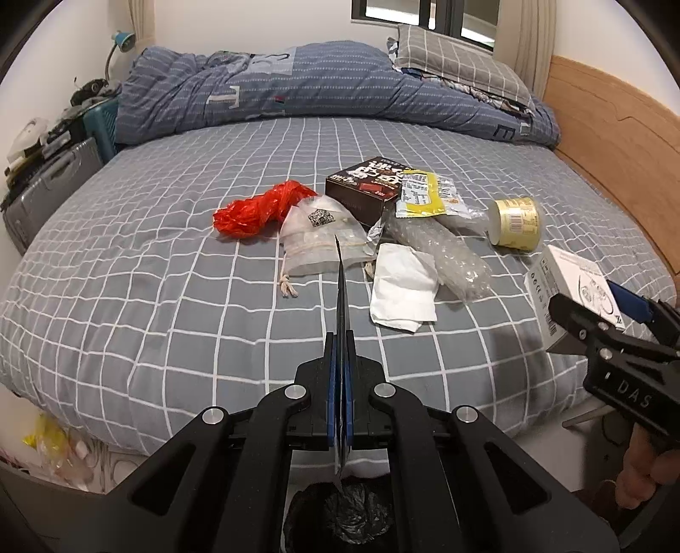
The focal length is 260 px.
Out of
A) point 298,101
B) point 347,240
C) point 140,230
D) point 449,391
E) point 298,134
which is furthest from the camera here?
point 298,101

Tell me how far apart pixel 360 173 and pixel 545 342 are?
30.0 centimetres

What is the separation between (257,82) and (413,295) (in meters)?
0.87

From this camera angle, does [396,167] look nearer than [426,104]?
Yes

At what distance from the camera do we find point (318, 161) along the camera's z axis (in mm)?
499

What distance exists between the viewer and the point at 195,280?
9.85 inches

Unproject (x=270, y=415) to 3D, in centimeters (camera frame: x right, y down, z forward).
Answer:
(-1.8, 3.7, 6.3)

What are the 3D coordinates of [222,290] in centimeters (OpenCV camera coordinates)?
(-11.7, 1.1, 24.8)

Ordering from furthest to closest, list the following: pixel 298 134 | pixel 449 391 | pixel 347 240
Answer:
pixel 298 134
pixel 347 240
pixel 449 391

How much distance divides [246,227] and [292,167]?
0.24 meters

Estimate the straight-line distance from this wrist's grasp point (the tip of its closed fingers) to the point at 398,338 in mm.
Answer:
104

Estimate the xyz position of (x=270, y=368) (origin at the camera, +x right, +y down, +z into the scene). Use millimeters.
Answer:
(-54, 72, 199)

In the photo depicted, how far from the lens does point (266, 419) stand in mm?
61

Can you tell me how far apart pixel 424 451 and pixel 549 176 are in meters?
0.98

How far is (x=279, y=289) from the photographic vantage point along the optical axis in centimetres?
26.2

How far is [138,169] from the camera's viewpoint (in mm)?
528

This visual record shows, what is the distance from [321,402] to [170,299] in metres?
0.23

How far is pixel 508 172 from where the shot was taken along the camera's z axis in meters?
0.56

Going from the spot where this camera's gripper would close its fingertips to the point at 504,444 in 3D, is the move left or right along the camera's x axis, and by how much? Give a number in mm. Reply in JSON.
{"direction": "right", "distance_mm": 42}

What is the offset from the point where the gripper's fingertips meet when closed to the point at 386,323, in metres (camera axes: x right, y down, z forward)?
(0.044, 0.004, 0.095)

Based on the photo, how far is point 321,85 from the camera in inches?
27.03

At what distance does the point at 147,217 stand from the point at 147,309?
210 millimetres

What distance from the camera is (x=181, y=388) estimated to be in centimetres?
17.7

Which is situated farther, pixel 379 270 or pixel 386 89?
pixel 386 89

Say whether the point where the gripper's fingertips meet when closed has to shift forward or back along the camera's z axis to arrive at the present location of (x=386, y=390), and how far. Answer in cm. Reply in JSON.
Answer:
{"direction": "back", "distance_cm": 5.8}

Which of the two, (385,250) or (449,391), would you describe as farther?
(385,250)

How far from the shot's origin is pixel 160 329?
21.3 centimetres
